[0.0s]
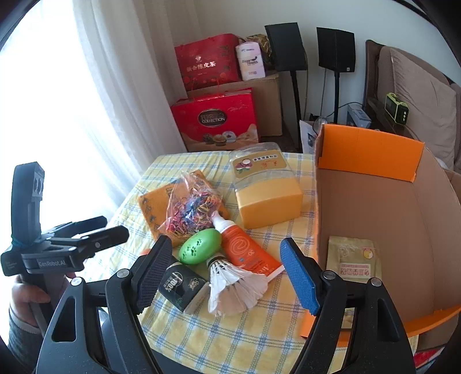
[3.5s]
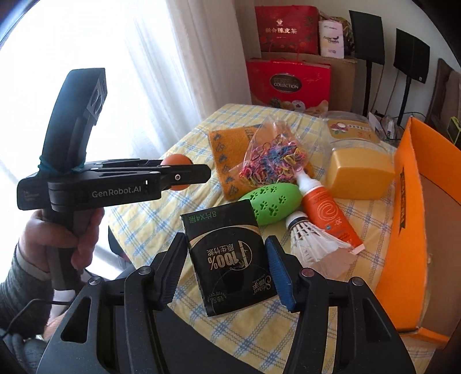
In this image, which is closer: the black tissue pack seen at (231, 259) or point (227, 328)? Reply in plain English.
The black tissue pack seen at (231, 259), it seems.
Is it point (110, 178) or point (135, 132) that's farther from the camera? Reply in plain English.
Point (135, 132), it's more distant.
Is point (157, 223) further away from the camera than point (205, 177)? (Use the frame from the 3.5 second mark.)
Yes.
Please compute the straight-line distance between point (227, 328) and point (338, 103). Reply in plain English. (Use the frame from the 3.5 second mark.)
roughly 76.8 cm
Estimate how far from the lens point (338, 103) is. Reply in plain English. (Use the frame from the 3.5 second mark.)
Somewhere near 53.5 cm.
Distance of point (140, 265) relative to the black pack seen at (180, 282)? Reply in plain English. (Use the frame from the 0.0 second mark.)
About 13.5 cm apart.
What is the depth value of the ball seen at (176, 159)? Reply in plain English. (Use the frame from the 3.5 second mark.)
The depth is 16.9 cm.
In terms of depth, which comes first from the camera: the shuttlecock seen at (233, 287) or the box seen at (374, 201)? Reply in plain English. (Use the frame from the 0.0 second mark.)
Should be the shuttlecock.
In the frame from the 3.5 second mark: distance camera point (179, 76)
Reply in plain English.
I'd estimate 36.0 cm.
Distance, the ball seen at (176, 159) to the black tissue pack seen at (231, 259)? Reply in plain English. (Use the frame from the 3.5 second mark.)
Approximately 11.1 cm.
